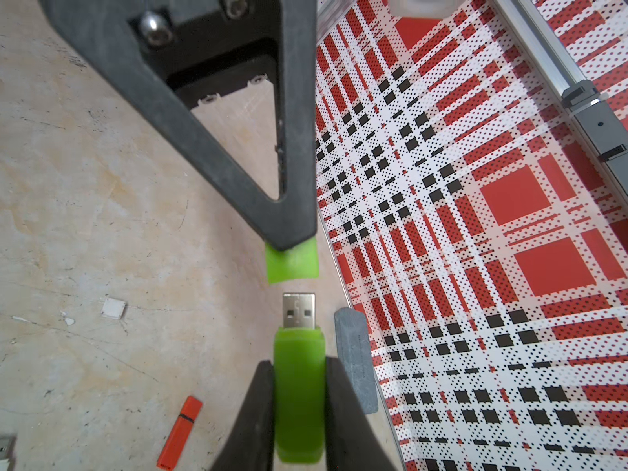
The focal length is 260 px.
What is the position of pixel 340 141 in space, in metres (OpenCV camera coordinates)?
(0.064, -0.215, 0.652)

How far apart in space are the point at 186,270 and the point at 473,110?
53.1cm

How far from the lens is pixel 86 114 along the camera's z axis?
305 mm

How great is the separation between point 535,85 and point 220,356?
594mm

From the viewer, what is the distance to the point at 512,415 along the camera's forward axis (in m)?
0.463

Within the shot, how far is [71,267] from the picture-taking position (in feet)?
0.795

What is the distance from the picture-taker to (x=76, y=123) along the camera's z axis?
29.3 centimetres

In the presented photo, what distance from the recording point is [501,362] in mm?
470

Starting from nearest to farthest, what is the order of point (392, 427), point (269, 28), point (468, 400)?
point (269, 28), point (468, 400), point (392, 427)

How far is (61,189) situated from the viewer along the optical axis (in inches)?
10.16

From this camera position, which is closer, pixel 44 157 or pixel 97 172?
pixel 44 157

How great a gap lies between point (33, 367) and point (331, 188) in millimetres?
587

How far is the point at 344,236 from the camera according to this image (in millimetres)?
656

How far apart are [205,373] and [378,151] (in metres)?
0.514

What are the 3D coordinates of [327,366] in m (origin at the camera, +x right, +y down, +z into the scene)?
(0.004, 0.041, 0.089)

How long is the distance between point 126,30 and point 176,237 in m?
0.315

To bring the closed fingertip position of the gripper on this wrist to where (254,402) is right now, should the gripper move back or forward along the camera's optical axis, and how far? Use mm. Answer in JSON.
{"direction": "back", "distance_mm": 22}

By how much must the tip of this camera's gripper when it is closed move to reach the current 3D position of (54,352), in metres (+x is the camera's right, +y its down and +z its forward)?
(-0.218, 0.045, 0.118)

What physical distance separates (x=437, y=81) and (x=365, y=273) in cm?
38.8

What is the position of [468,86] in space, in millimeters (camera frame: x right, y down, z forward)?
(273, -248, 485)

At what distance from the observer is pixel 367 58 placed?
602 millimetres

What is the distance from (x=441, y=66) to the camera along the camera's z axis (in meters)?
0.511

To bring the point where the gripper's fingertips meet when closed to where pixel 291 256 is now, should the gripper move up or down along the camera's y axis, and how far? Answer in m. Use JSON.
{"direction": "up", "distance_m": 0.043}

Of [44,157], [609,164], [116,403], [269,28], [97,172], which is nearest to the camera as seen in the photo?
[269,28]

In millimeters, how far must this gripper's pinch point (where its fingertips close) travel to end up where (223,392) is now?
269

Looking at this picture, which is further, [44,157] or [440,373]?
[440,373]

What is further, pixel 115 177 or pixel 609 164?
pixel 609 164
